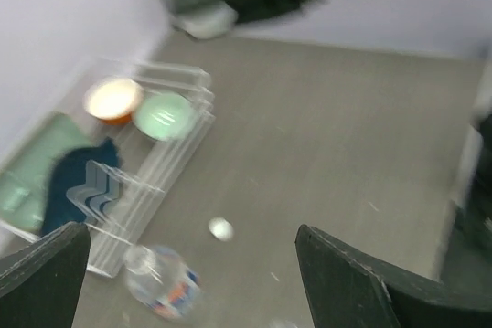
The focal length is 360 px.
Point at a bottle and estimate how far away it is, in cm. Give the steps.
Location: (161, 281)
Opposite edges: (147, 305), (181, 258)
Size in pixels = sqrt((181 - 147)**2 + (305 - 258)**2) = 58 px
Real size ~ 6.7 cm
Depth = focal length * real size / size in pixels = 360 * 6.7 / 58 = 41.6 cm
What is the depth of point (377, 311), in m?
0.084
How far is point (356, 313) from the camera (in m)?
0.095
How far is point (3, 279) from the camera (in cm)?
8.6
